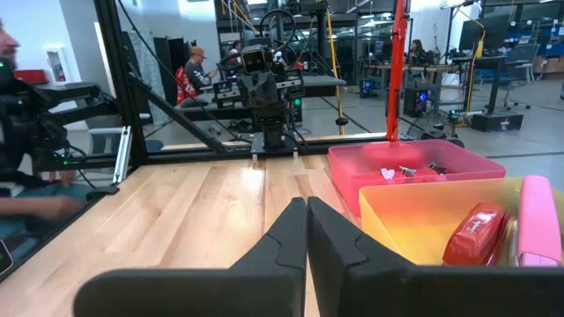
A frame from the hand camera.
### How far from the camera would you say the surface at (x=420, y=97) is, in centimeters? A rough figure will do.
About 380 cm.

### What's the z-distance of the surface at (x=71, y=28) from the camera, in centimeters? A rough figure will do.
About 383 cm.

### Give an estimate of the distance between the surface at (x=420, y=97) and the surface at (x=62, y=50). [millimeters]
About 4859 mm.

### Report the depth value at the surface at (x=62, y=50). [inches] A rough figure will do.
About 150 in.

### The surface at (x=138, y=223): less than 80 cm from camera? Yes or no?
Yes.

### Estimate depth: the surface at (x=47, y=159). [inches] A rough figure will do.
About 29 in.

